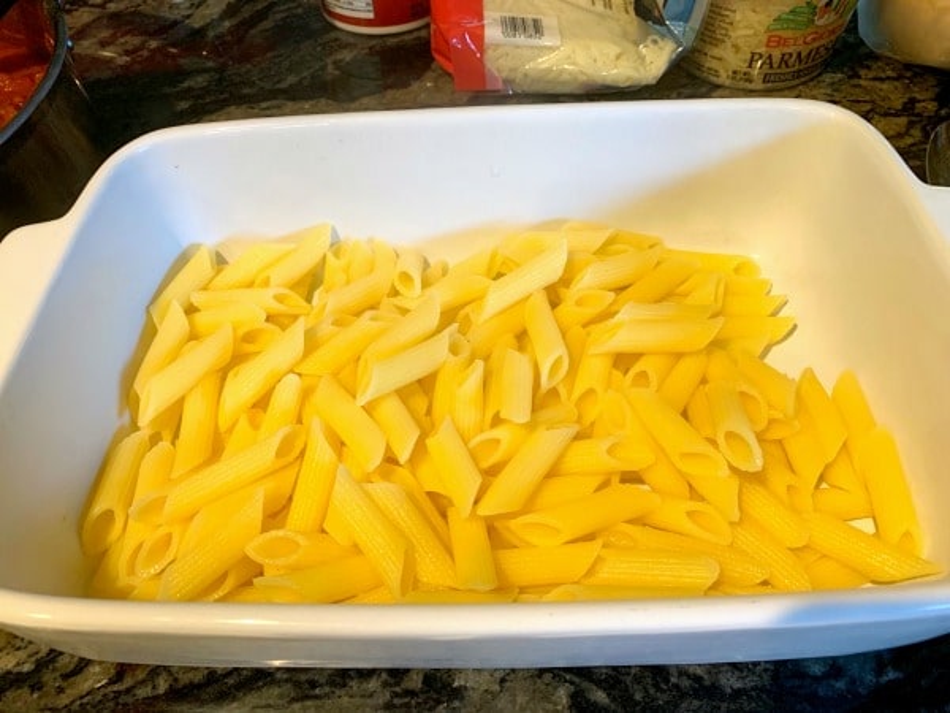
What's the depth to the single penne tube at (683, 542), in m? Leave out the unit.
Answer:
0.481
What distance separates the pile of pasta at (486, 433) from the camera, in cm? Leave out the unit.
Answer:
50.0
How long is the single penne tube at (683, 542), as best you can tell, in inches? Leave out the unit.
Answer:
2.3
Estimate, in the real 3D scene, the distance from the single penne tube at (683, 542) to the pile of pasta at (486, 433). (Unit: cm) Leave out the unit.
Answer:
8.3
